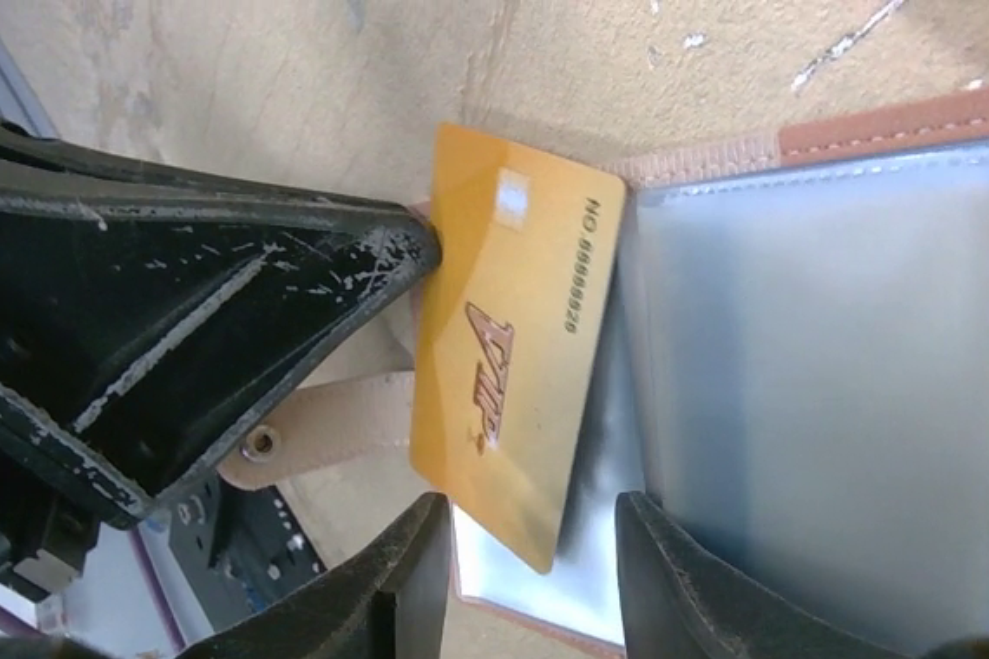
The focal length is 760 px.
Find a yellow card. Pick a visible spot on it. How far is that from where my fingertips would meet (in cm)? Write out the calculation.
Where the fingertips would meet: at (533, 506), depth ≈ 15.0 cm
Yellow card: at (524, 207), depth ≈ 14.6 cm
Ahead = object depth − fingertip depth = 14.6 − 15.0 = -0.4 cm
Right of the fingertips ≈ -0.2 cm
Down from the fingertips ≈ -5.8 cm
Total distance = √(ahead² + right² + down²) = √((-0.4)² + (-0.2)² + (-5.8)²) = 5.8 cm
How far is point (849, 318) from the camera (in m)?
0.107
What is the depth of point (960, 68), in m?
0.093
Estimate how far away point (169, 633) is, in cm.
41.9
